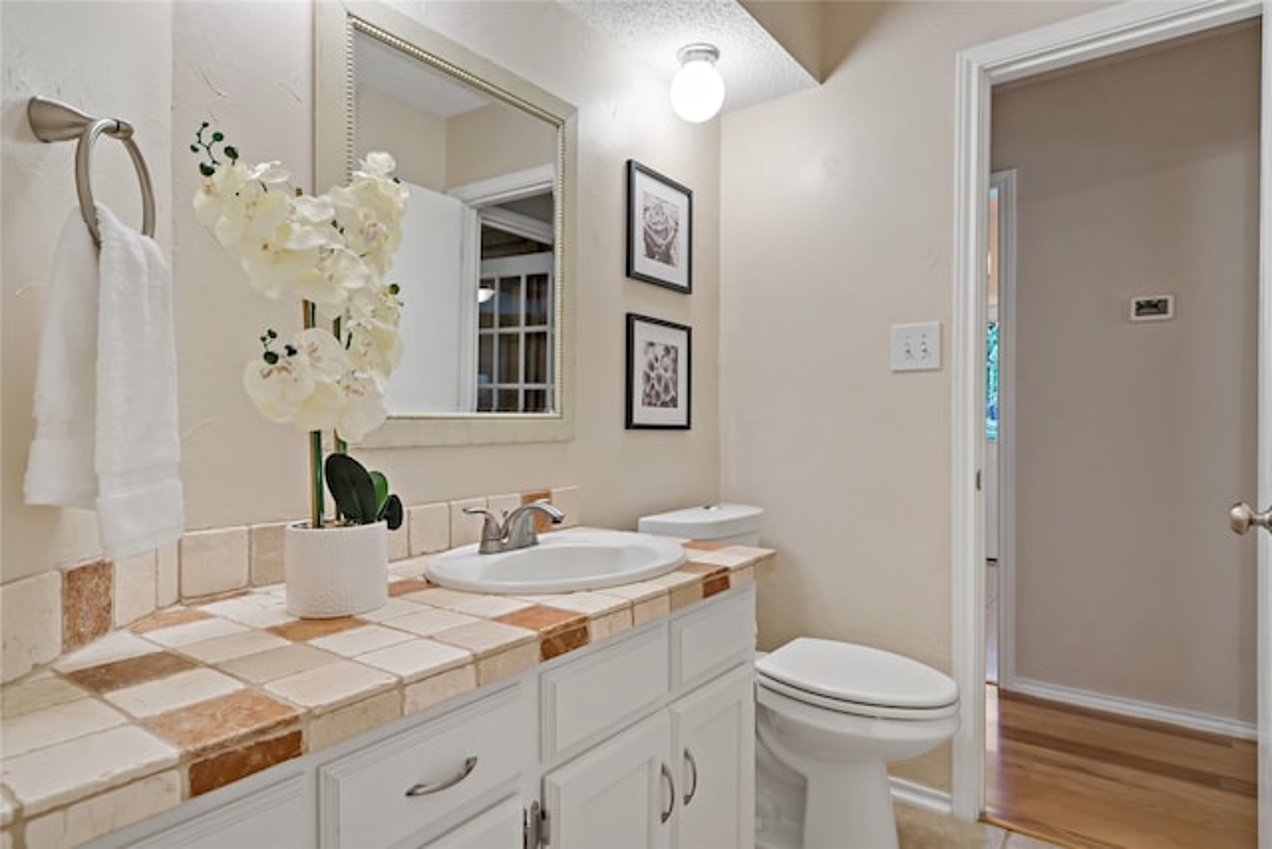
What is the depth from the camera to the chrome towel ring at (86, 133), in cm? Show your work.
Edges: (30, 97), (152, 238)
Physical span parallel to the image plane ≈ 20.0 cm
Span in pixels = √((152 - 30)² + (238 - 97)²) = 186 px
Focal length ≈ 720 px
Depth = focal length · physical span / span in pixels = 720 · 20.0 / 186 = 77.4 cm
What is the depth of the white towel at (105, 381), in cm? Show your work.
Edges: (105, 206), (105, 553)
Physical span parallel to the image plane ≈ 35.9 cm
Span in pixels = 553 - 206 = 347 px
Depth = focal length · physical span / span in pixels = 720 · 35.9 / 347 = 74.5 cm
